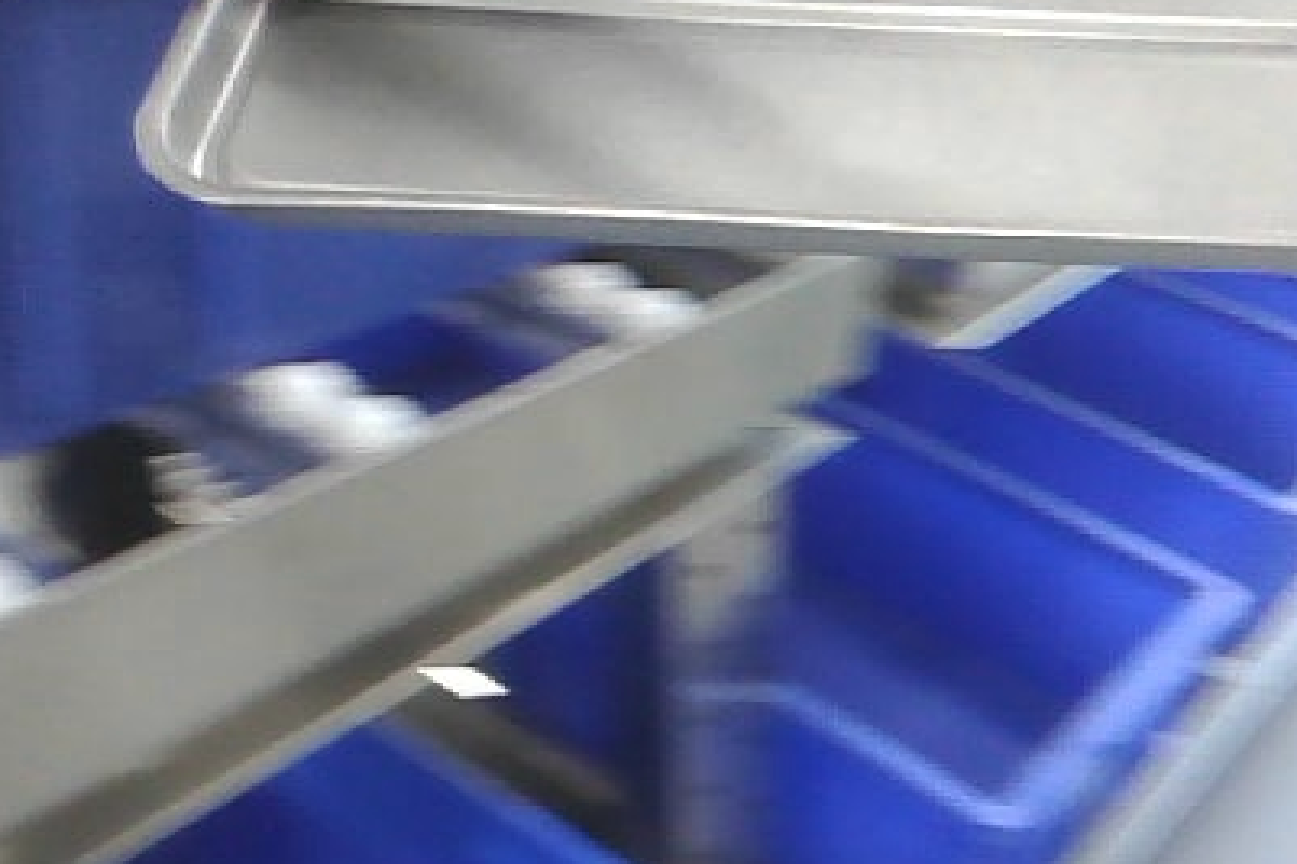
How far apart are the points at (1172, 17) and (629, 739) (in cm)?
101.1
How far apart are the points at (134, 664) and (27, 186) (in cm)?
15.3
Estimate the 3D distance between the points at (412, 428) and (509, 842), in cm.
36.4
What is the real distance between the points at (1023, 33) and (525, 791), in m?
0.70
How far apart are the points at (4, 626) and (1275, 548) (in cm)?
109.4
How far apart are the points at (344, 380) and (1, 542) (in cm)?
14.2
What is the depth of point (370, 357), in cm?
60.1
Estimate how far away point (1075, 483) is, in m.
1.47
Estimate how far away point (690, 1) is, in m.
0.25
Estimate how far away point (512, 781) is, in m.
0.88
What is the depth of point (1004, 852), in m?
0.99
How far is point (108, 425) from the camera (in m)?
0.52
